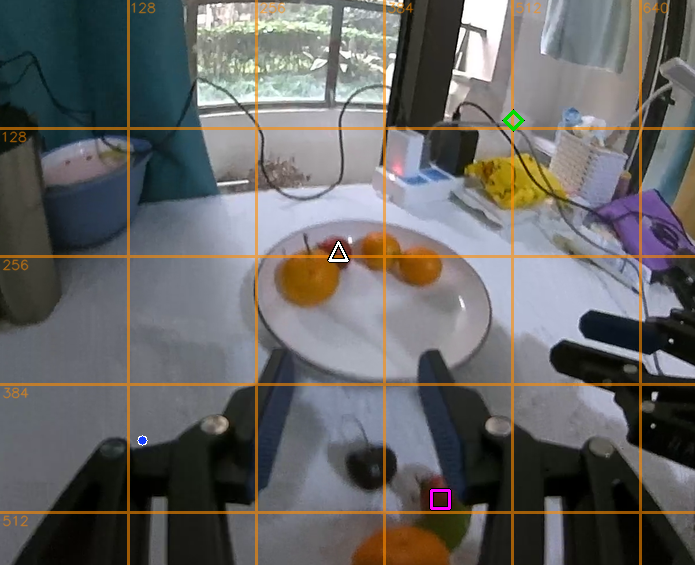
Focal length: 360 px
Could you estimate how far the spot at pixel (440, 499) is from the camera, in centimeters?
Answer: 14.6 centimetres
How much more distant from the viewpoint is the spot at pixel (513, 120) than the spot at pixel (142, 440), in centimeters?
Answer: 177.1 centimetres
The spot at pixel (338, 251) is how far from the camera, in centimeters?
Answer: 28.7 centimetres
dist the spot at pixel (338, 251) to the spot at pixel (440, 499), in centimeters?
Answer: 20.1 centimetres
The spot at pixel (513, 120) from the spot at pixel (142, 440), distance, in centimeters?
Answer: 242.1 centimetres
